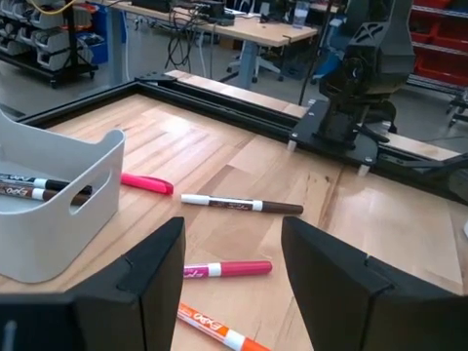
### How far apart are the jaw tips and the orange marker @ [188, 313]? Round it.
6 inches

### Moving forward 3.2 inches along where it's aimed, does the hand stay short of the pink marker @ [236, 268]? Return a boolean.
True

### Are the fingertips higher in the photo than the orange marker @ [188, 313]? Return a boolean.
True

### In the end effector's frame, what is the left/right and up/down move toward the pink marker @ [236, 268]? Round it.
1 inch right, 4 inches down

